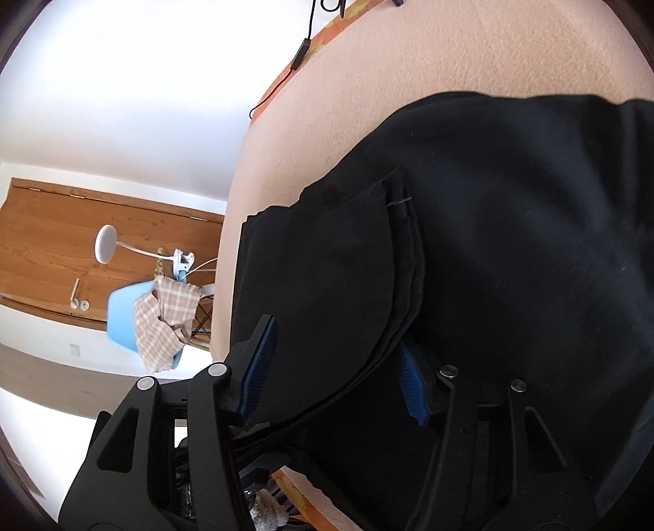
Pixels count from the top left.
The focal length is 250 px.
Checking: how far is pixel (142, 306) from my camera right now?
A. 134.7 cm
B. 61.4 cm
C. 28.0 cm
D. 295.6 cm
B. 61.4 cm

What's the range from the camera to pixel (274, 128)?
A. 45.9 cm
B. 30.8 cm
B. 30.8 cm

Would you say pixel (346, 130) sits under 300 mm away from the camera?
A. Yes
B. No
A. Yes

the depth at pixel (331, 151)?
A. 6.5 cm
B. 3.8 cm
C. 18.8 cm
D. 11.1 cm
C. 18.8 cm

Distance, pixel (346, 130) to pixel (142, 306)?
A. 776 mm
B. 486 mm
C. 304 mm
A. 776 mm

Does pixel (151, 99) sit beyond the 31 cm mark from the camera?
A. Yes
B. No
A. Yes

